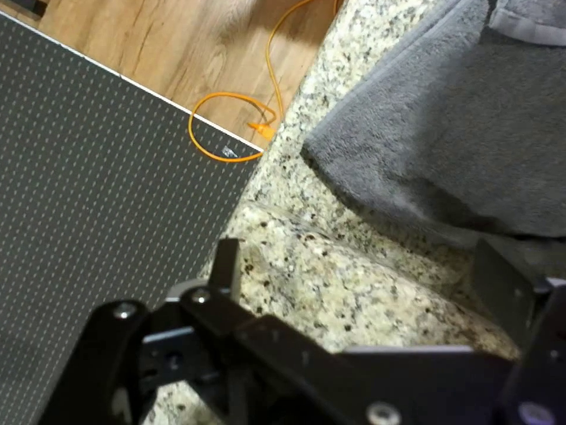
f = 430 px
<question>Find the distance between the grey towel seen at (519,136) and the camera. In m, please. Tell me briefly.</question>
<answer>The grey towel seen at (519,136) sits about 0.431 m away.</answer>
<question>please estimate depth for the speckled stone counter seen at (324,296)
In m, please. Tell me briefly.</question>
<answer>The speckled stone counter seen at (324,296) sits about 0.376 m away.</answer>
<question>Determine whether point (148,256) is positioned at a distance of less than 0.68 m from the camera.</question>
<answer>No.</answer>
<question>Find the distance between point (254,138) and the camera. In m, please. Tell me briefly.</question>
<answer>1.307 m, roughly.</answer>
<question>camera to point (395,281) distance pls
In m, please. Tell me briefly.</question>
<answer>About 0.377 m from the camera.</answer>
